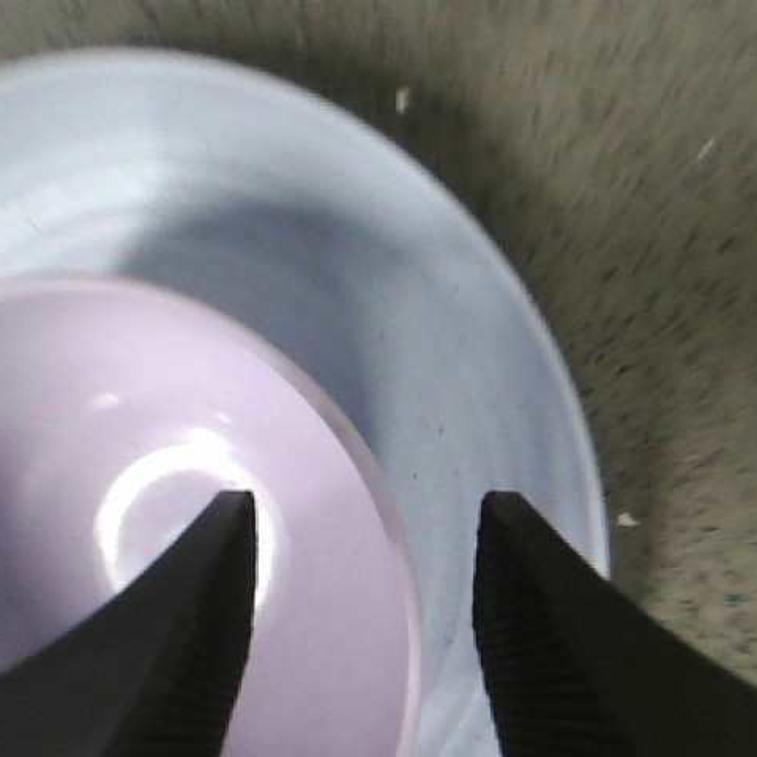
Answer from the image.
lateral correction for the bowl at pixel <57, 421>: left by 0.074 metres
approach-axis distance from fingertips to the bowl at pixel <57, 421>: 0.067 metres
